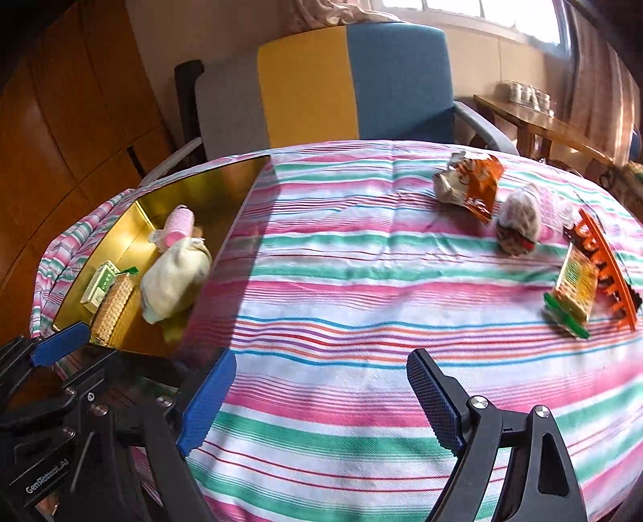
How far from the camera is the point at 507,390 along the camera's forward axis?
0.114 metres

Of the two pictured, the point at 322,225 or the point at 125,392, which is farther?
the point at 322,225

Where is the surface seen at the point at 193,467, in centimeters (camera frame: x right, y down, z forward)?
(-8.5, 12.4, 11.4)

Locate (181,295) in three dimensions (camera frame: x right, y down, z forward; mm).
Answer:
(-112, 11, 176)

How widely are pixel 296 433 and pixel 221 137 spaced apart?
119.4cm

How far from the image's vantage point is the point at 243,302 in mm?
202

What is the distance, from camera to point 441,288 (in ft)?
0.582

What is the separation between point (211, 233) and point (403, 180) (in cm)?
25.1

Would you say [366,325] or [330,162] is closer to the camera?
[366,325]

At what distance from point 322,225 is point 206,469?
0.239m

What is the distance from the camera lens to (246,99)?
794mm

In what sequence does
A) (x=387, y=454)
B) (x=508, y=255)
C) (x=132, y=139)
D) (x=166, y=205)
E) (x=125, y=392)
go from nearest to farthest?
(x=387, y=454), (x=125, y=392), (x=508, y=255), (x=166, y=205), (x=132, y=139)

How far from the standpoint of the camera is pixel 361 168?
325mm

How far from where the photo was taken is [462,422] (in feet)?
0.199

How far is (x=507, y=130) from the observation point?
76.9cm

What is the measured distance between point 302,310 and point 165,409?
0.132 metres

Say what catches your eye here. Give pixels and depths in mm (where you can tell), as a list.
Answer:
- wooden side table (539, 121)
- orange comb (607, 273)
- gold tin box (121, 237): 302 mm
- grey mitt cloth (175, 277): 173 mm
- netted brown ball (519, 225): 161 mm
- green cracker pack (573, 289)

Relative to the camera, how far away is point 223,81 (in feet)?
2.475
